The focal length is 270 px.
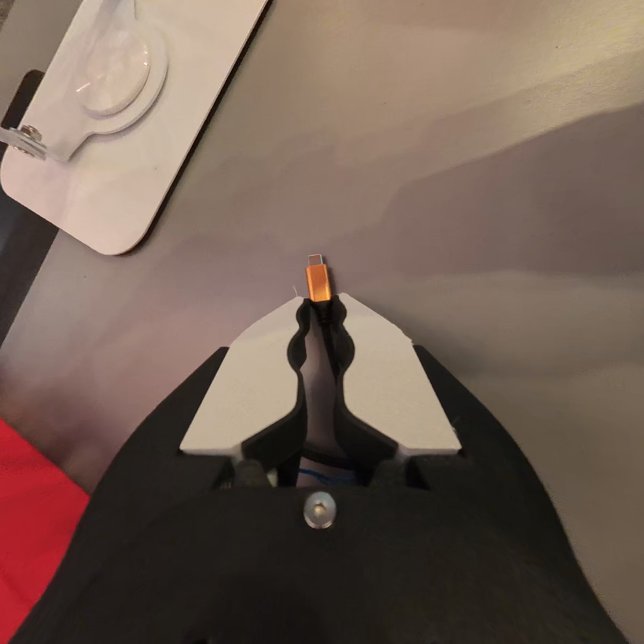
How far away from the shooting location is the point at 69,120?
0.200 meters

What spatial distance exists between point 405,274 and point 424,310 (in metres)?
0.020

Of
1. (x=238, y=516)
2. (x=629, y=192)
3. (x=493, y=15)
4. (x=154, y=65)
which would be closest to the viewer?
(x=238, y=516)

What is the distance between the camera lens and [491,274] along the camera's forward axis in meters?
0.129

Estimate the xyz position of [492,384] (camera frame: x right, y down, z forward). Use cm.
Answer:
(7.8, 2.9, 12.3)

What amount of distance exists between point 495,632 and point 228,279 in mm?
164

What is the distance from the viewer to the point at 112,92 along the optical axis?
7.32 inches

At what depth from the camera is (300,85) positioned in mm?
165

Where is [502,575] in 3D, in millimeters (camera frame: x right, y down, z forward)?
(28, 39, 41)

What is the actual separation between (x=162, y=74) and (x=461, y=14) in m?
0.186

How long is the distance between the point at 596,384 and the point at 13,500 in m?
0.286

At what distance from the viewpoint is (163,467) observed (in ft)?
0.194

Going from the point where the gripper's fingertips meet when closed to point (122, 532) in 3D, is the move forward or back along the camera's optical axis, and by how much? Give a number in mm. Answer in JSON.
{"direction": "back", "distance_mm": 93}

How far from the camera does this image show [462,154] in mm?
138

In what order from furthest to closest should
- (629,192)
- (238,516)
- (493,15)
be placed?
(493,15), (629,192), (238,516)

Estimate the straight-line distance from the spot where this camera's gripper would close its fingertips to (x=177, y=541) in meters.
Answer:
0.111

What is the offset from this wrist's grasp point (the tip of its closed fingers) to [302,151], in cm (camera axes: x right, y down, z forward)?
(-1.2, -9.0, 1.8)

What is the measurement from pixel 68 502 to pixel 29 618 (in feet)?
0.529

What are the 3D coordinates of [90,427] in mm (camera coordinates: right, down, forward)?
(-150, 68, 174)

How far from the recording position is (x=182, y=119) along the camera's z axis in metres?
0.178

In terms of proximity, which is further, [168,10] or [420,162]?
[168,10]

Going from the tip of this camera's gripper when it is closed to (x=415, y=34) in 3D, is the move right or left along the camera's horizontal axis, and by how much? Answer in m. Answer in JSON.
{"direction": "right", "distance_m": 0.052}

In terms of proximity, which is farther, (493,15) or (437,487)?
(493,15)

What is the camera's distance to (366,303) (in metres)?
0.141

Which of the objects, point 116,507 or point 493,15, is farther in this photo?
point 493,15

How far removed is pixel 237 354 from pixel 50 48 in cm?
34.2

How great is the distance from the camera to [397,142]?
14.7 centimetres
